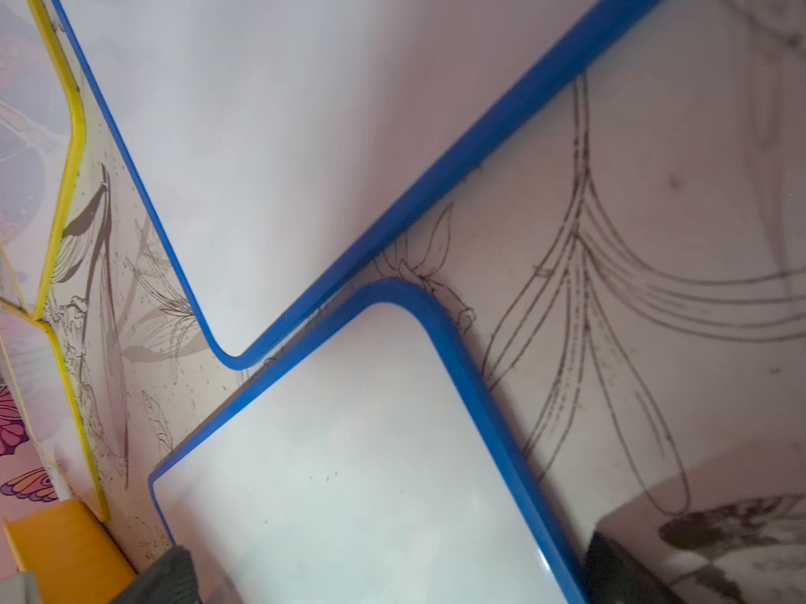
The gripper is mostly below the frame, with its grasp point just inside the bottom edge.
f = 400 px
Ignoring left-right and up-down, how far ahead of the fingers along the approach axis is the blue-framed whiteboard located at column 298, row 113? 0.072 meters from the fingertips.
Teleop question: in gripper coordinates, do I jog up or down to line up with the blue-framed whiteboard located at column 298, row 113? The gripper should go up.
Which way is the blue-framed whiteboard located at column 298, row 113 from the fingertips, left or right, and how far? It's 0.028 meters left.
